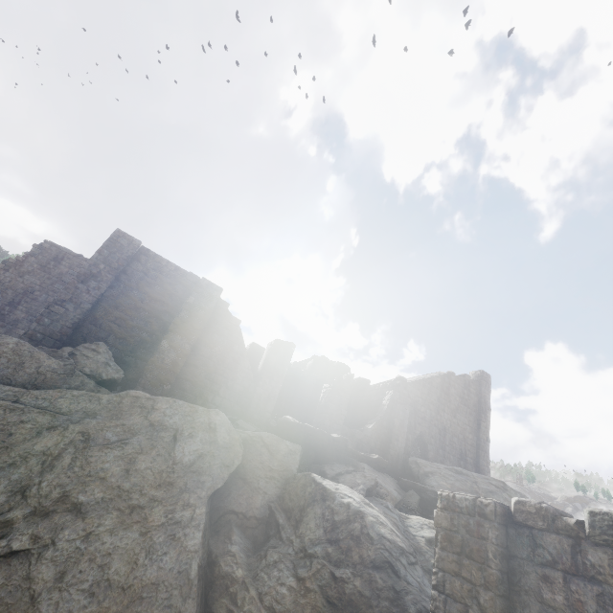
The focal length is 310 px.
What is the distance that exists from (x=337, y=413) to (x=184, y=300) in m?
11.1

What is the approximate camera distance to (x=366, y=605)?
687 cm

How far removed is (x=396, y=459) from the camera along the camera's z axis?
1991cm

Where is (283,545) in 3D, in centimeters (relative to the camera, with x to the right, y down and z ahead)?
(-64, 679, 871)

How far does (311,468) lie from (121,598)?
7.58 meters

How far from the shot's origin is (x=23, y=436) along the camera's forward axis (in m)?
8.28

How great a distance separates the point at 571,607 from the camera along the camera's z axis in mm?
4352

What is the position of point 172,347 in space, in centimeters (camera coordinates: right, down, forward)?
(-652, 199, 1496)

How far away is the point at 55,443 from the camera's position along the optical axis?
8.35m

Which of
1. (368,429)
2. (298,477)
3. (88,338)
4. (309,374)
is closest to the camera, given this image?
(298,477)

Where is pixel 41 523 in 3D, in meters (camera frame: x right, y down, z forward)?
(-6.15, 5.03, 7.11)

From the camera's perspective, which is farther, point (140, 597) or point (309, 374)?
point (309, 374)

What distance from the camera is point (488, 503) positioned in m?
5.62

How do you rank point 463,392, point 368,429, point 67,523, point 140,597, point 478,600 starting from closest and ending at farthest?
point 478,600 → point 140,597 → point 67,523 → point 368,429 → point 463,392

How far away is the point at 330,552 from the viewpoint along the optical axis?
809 centimetres

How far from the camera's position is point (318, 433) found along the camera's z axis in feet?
45.9

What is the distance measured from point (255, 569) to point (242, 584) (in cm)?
52

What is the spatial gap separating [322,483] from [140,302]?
1173 cm

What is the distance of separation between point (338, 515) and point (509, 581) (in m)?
4.59

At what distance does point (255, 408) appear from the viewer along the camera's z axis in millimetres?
16188

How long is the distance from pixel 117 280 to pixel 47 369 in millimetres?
5611

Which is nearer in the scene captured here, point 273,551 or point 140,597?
point 140,597

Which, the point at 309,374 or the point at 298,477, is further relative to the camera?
the point at 309,374
